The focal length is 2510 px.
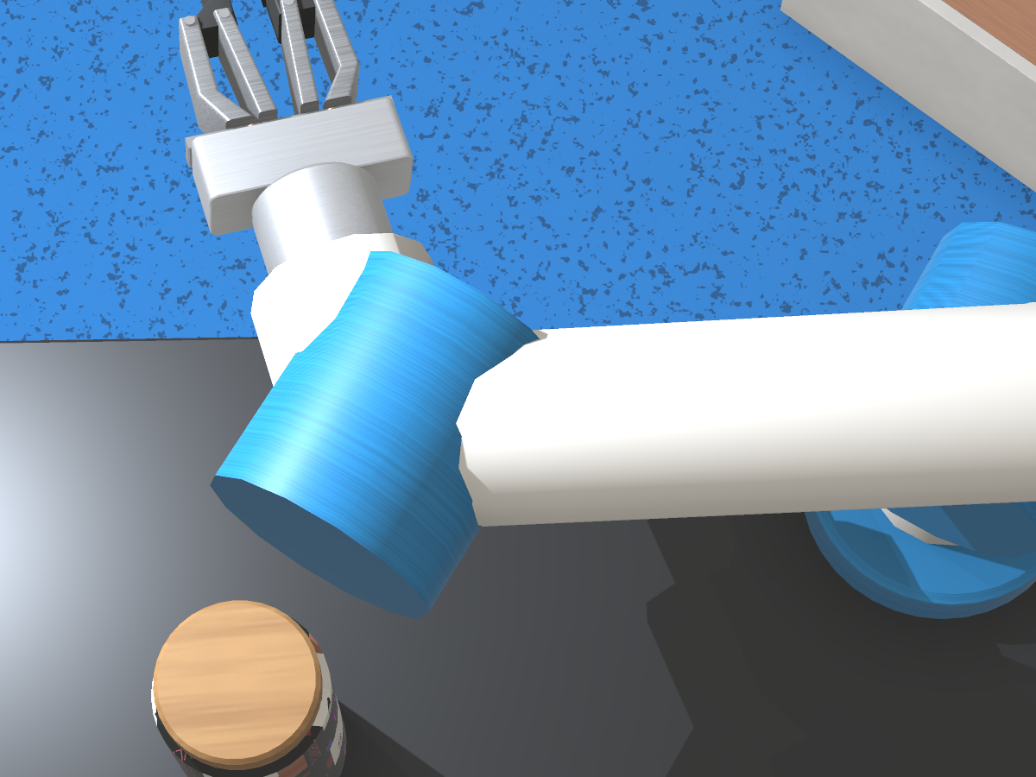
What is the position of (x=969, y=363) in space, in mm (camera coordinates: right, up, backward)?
(167, 9, -927)

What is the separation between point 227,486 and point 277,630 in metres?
0.11

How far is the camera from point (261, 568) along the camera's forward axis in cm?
120.0

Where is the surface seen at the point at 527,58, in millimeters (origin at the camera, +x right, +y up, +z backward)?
(8, 280, -2132)

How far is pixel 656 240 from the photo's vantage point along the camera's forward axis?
207.7 cm

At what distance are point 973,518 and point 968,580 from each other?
0.356ft

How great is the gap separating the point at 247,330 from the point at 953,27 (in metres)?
0.61

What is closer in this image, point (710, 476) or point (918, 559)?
point (710, 476)

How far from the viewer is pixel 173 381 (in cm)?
123.1

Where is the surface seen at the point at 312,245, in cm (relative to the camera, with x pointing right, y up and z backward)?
(-8.1, 5.7, -99.4)

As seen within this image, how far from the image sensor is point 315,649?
1.06m

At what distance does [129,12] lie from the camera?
7.033 ft

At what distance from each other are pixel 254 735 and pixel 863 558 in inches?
12.15

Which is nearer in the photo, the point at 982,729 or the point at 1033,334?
the point at 1033,334

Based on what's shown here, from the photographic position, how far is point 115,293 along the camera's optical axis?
2057mm

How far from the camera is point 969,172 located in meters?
2.10

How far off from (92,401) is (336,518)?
339mm

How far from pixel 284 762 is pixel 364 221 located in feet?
0.75

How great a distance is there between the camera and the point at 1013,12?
84.04 inches

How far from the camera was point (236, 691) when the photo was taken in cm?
103.6

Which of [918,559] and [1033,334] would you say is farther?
[918,559]
